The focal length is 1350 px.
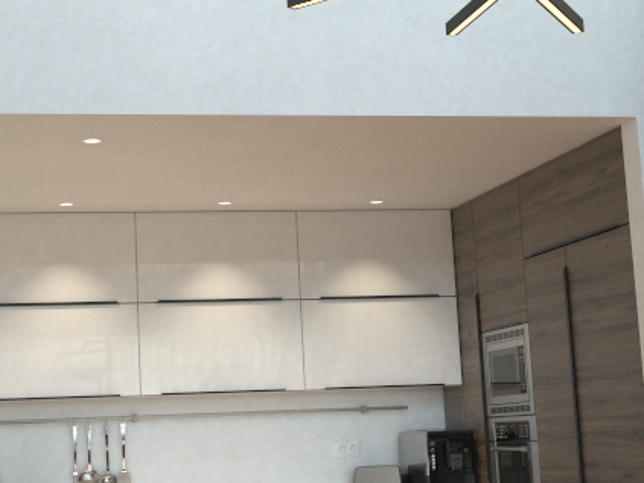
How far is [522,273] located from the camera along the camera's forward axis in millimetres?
6485

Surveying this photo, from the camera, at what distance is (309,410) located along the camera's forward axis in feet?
23.9

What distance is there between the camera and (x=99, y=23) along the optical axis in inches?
193

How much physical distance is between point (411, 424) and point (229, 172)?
214 cm

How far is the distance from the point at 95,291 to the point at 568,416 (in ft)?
7.96

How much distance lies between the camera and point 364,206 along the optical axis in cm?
716

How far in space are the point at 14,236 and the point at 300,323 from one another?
1549mm

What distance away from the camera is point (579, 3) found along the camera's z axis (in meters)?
5.42

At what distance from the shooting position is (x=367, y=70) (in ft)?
16.9

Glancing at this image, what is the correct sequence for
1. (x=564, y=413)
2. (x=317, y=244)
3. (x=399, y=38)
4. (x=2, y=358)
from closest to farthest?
(x=399, y=38), (x=564, y=413), (x=2, y=358), (x=317, y=244)

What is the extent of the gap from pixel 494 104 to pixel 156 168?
1531 mm

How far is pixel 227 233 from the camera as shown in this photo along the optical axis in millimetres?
7053

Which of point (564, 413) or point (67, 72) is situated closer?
point (67, 72)

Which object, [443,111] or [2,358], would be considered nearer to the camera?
[443,111]

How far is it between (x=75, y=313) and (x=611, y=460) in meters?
2.74

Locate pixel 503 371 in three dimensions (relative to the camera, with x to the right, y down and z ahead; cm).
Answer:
(101, 73, 768)

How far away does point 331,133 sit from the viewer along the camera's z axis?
5.38m

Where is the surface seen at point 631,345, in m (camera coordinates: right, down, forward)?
(1.22, 0.41, 5.48)

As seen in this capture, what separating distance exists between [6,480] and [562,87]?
3.51 metres

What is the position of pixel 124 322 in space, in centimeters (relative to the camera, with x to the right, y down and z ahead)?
(-101, 41, 684)

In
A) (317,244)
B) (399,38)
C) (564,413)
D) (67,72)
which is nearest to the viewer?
(67,72)

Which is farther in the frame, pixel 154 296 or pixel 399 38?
pixel 154 296

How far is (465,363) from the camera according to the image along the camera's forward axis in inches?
285
